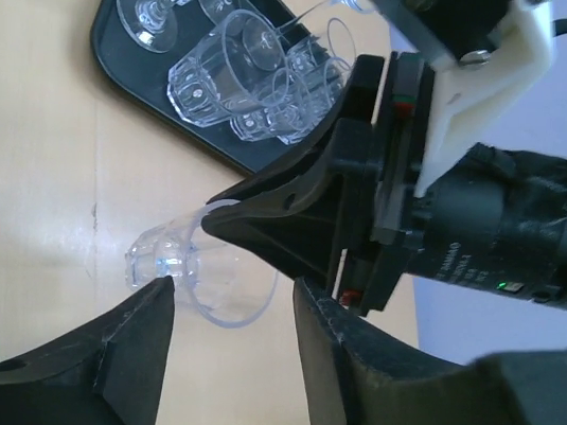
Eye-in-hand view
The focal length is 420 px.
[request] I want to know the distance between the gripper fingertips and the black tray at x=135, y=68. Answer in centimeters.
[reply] 29.4 cm
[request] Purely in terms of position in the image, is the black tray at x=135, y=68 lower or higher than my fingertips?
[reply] higher
